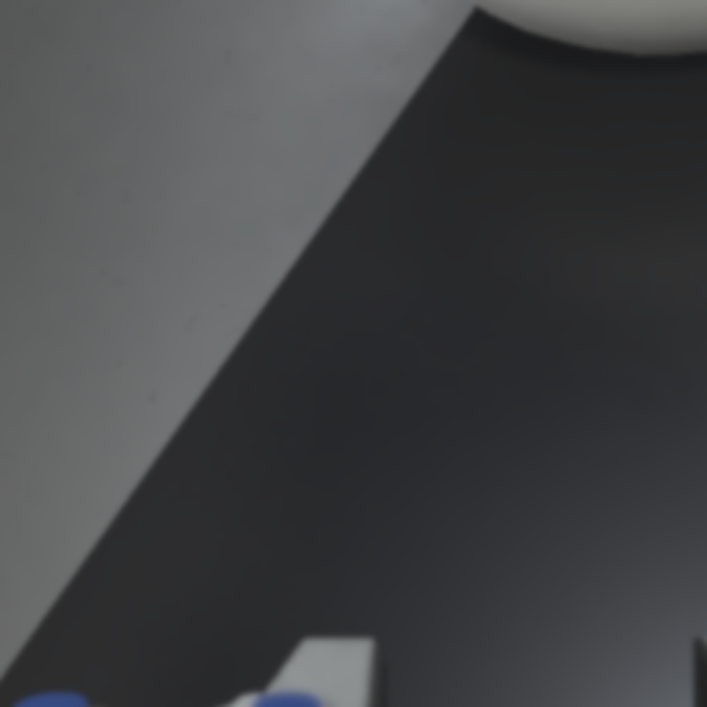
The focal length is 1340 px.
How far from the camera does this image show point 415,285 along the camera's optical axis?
29.4cm

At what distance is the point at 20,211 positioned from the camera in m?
0.352

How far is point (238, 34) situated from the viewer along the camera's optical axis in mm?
374

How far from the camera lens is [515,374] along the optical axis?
0.272 m

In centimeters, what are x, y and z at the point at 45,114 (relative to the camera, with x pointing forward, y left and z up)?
(37.6, 8.7, 6.8)

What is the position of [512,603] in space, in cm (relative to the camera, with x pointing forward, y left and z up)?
(24.1, -2.8, -4.4)

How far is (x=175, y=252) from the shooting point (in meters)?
0.325

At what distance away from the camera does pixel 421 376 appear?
278mm

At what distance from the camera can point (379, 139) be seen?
0.329m

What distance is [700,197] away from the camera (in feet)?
0.939

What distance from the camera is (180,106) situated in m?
0.361
